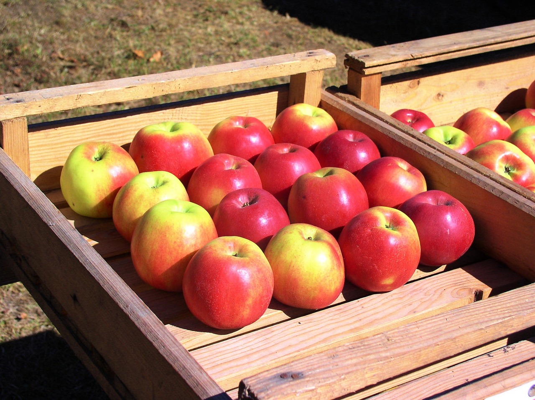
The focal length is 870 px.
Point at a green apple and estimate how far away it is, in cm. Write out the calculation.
Pixel: (169, 241)
Endpoints: (143, 281), (194, 203)
Size in pixels = sqrt((194 - 143)**2 + (281 - 203)**2) = 93 px
Physical size ~ 8.3 cm
Distance = focal length * physical size / size in pixels = 870 * 8.3 / 93 = 77.6 cm
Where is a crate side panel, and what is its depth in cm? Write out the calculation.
Pixel: (135, 120)
Endpoints: (30, 154), (285, 92)
Size in pixels = sqrt((285 - 30)**2 + (154 - 92)**2) = 262 px
Physical size ~ 29.0 cm
Distance = focal length * physical size / size in pixels = 870 * 29.0 / 262 = 96.3 cm
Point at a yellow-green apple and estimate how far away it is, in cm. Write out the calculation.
Pixel: (228, 283)
Endpoints: (210, 326), (245, 238)
Size in pixels = sqrt((245 - 210)**2 + (326 - 238)**2) = 95 px
Physical size ~ 7.9 cm
Distance = focal length * physical size / size in pixels = 870 * 7.9 / 95 = 72.3 cm
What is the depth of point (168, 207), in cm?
78.5
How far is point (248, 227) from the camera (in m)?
0.794
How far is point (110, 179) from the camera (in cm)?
86.9
